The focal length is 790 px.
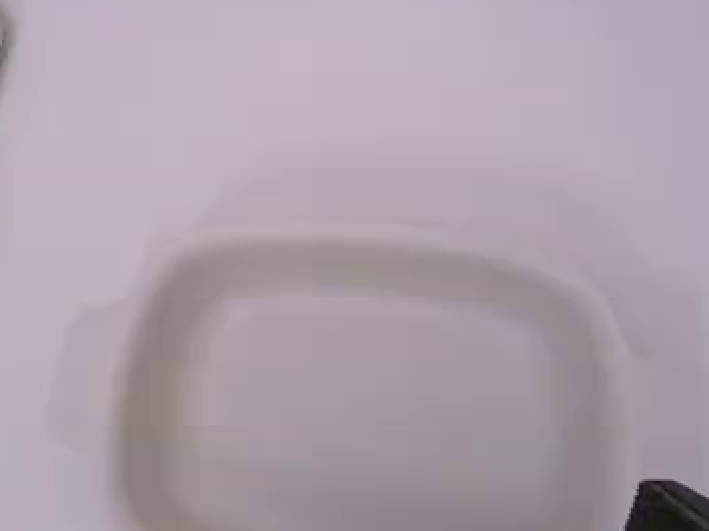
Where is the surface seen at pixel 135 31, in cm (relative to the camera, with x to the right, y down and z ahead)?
(-11.6, -12.5, 40.3)

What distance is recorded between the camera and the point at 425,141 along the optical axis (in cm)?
37.0

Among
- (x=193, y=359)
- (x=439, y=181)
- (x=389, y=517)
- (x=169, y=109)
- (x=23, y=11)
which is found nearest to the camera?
(x=389, y=517)

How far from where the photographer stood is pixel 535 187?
35.9cm

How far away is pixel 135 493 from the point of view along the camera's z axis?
0.993 feet

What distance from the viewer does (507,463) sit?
0.318m

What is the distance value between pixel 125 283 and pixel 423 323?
0.452ft

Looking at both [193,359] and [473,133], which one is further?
[473,133]

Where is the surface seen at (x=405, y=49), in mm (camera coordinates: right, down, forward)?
(24, -106, 387)

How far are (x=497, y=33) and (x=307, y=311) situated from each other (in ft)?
0.538

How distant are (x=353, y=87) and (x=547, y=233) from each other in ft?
0.375

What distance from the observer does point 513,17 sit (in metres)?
0.387

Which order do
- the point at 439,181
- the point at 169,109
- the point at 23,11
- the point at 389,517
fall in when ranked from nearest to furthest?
the point at 389,517 < the point at 439,181 < the point at 169,109 < the point at 23,11

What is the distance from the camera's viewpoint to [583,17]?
0.384m

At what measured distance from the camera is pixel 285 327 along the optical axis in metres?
0.343

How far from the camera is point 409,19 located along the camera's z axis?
1.285 ft

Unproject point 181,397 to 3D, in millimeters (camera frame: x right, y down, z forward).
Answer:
(-75, 57, 333)

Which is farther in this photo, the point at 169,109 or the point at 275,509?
the point at 169,109

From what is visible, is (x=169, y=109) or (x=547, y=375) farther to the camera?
(x=169, y=109)

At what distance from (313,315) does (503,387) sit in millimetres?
84

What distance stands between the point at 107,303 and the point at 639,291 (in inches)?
9.13

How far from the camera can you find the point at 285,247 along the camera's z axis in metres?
0.324
